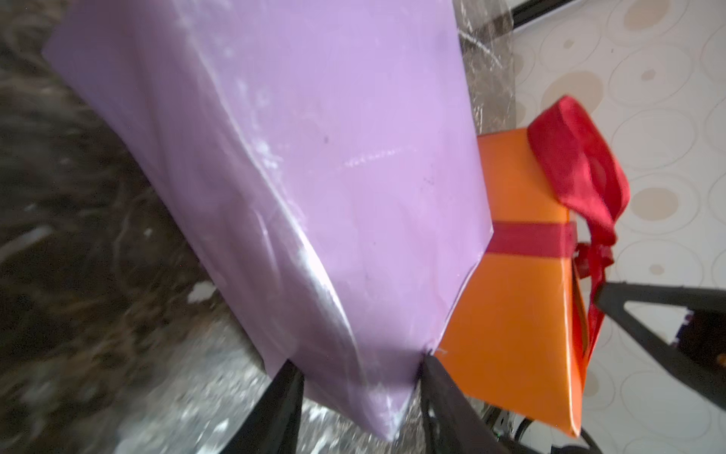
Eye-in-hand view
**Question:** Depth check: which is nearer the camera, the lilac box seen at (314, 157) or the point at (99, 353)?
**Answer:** the lilac box seen at (314, 157)

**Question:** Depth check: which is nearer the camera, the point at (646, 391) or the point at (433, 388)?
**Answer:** the point at (433, 388)

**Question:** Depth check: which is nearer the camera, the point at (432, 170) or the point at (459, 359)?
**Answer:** the point at (432, 170)

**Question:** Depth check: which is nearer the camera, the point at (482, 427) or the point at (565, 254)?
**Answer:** the point at (482, 427)

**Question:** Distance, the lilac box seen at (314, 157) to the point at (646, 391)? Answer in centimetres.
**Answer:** 74.1 centimeters

